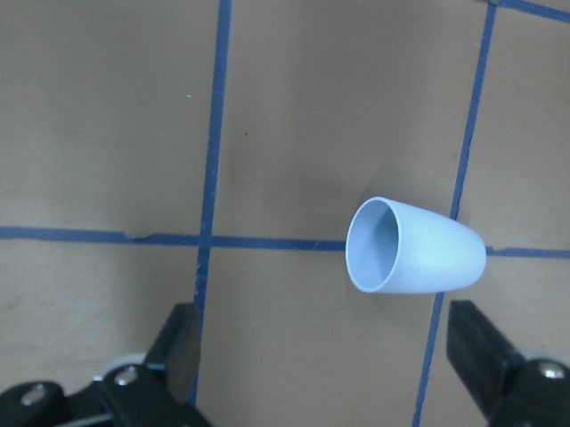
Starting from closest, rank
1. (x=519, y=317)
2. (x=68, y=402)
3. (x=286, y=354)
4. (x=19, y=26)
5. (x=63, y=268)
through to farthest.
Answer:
1. (x=68, y=402)
2. (x=19, y=26)
3. (x=63, y=268)
4. (x=286, y=354)
5. (x=519, y=317)

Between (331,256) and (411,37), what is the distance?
0.209 m

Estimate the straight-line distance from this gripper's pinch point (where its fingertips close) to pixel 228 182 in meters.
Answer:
0.211

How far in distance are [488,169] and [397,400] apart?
0.841 feet

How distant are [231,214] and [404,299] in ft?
0.641

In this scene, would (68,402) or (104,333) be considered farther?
(104,333)

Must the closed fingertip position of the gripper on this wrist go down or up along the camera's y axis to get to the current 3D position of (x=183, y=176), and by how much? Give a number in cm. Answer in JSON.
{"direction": "up", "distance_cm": 6.8}

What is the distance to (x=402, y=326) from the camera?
0.422 m

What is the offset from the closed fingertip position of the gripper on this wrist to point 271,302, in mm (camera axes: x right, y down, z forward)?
(-31, 44, 220)

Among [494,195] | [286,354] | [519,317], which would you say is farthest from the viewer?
[519,317]

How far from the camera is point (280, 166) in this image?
14.13 inches

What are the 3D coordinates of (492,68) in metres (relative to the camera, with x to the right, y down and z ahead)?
(0.191, -0.138, 0.397)

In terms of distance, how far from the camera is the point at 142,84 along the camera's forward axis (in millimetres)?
319

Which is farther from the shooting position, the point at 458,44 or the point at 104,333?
the point at 458,44

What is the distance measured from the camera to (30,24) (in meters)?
0.294

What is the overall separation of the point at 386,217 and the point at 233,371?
0.649ft

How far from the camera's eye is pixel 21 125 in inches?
11.92

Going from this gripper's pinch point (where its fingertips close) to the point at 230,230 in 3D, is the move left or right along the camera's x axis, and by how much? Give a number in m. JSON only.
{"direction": "left", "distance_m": 0.065}

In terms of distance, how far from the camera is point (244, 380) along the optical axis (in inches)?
15.17

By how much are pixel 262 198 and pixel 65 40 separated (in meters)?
0.188

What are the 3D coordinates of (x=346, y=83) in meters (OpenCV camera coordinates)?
(0.047, -0.112, 0.361)

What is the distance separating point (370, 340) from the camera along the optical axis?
0.414 metres

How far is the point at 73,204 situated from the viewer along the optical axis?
1.053 feet

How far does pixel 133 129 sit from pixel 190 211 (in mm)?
78

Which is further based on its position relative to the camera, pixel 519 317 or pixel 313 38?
pixel 519 317

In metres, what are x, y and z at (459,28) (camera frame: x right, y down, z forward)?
(0.152, -0.169, 0.380)

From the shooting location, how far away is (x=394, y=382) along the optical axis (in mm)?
431
